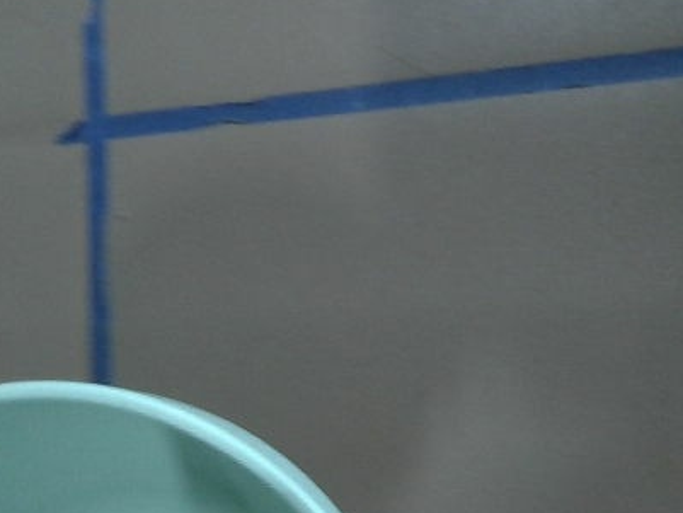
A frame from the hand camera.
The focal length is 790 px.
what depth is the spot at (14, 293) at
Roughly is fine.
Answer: Roughly 0.34 meters
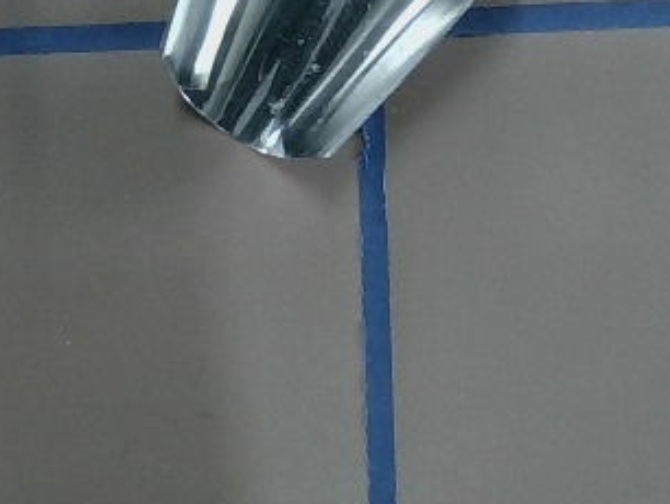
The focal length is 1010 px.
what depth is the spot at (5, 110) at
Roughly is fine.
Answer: Roughly 0.36 meters
